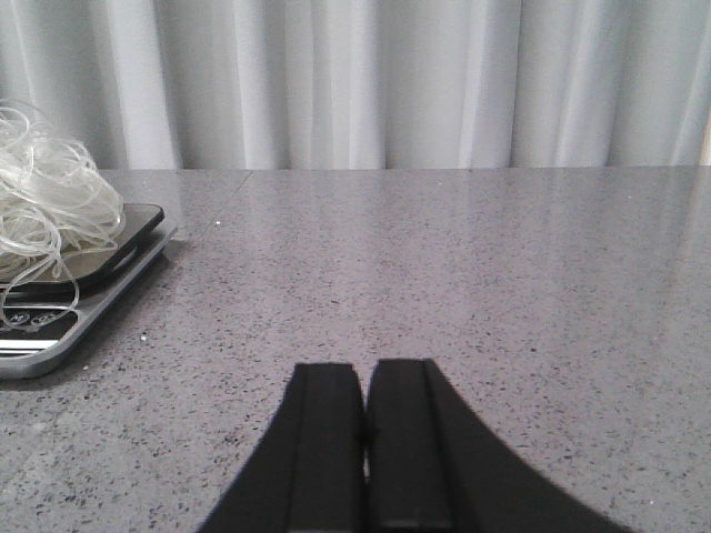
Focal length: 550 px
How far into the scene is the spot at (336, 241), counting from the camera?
About 18.6 in from the camera.
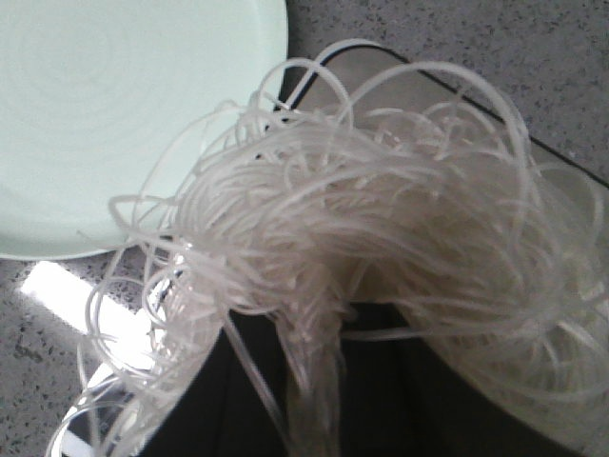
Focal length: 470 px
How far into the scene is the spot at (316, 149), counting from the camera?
About 4.7 in from the camera.
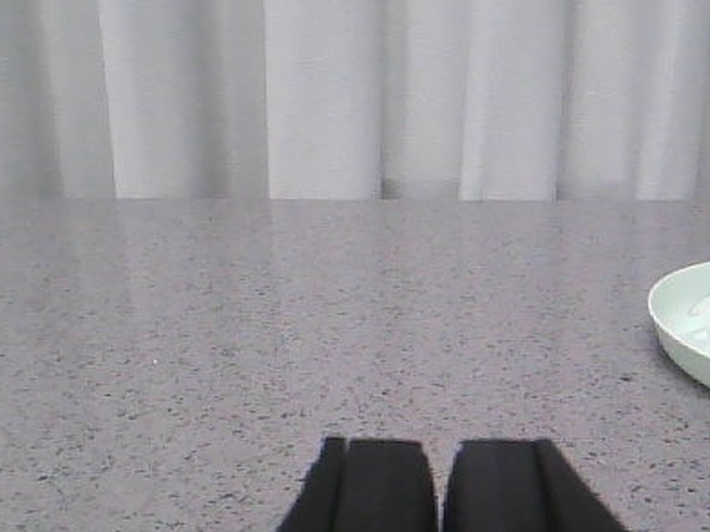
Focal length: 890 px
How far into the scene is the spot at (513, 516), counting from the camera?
About 3.7 in from the camera.
